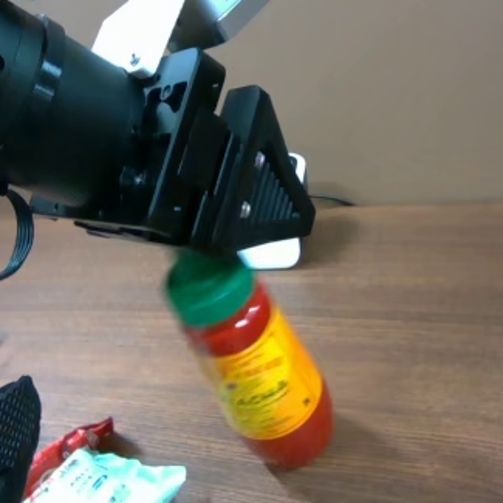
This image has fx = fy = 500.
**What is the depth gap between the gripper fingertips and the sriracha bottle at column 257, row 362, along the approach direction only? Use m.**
Looks like 0.119 meters.

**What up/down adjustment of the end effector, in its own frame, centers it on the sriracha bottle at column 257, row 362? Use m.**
The gripper should go 0.090 meters down.

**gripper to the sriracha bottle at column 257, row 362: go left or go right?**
Left, as far as I can tell.

